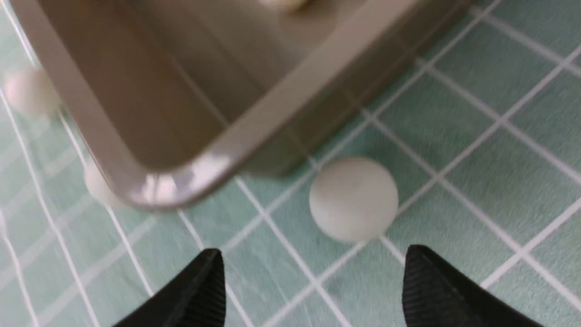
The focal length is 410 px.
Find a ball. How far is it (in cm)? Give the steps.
Pixel: (353, 199)
Edge pixels: (308, 200), (398, 200)
Span in pixels = 398 − 308 = 90 px
Real span ≈ 4.1 cm
Distance from the camera = focal length × real span ÷ span in pixels = 410 × 4.1 ÷ 90 = 18.7 cm
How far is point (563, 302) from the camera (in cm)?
16.0
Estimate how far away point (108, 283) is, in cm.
22.1
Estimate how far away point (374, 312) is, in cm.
17.8
